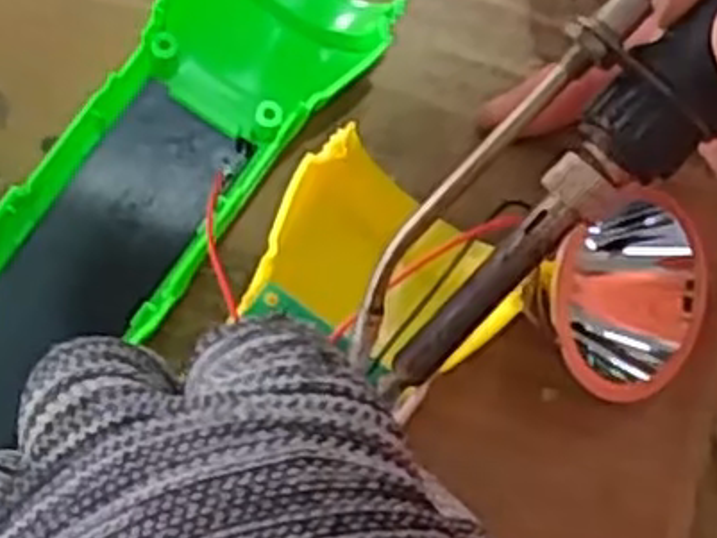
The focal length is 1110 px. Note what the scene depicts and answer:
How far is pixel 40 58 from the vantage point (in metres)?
0.265

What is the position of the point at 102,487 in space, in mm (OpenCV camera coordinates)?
(-30, 26, 129)

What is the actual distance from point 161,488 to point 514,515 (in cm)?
13.7

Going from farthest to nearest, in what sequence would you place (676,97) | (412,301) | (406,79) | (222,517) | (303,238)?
(406,79) → (303,238) → (412,301) → (676,97) → (222,517)

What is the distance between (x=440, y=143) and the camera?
27.0cm

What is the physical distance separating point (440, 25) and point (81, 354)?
0.153m

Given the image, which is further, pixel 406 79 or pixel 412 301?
pixel 406 79

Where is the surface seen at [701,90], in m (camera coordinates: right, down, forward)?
(0.059, -0.031, 0.200)

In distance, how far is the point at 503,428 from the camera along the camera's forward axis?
0.830 ft

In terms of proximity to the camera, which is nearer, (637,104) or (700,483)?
(637,104)

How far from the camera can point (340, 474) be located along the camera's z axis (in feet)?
0.420

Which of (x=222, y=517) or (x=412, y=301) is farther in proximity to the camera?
(x=412, y=301)

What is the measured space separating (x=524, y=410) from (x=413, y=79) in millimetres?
84

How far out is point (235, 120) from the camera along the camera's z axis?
0.256 m

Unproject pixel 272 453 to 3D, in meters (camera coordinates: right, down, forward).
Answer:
(-0.010, 0.021, 0.128)

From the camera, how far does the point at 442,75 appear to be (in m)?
0.276

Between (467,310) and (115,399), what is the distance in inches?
3.37

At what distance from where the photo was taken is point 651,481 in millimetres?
252

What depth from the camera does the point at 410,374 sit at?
0.218 meters

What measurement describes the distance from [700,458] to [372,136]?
10.3cm

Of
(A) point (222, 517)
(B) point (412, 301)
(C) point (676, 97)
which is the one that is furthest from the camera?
(B) point (412, 301)

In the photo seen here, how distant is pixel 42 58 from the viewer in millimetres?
265
